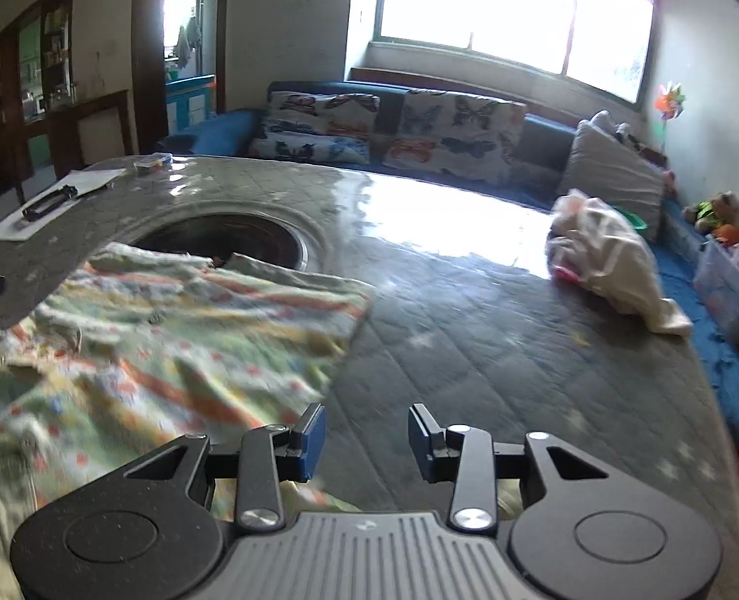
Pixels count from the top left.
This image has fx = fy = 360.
> For this image, determine the depth of pixel (517, 431). Tell me briefly.
Pixel (517, 431) has a depth from the camera of 22.8 cm.
> Distance from pixel (522, 319) to pixel (295, 338)? Tell me briefly.
Pixel (295, 338) and pixel (522, 319) are 21.0 cm apart.
> Pixel (674, 239) from pixel (393, 101), distance? Tell me briefly.
The direct distance between pixel (674, 239) and pixel (393, 101) works out to 158.6 cm.
> How far apart are pixel (84, 400) and pixel (304, 139) in real space, point to point? Tell me briefly.
In the real scene, pixel (84, 400) and pixel (304, 139) are separated by 168.2 cm, point to point.
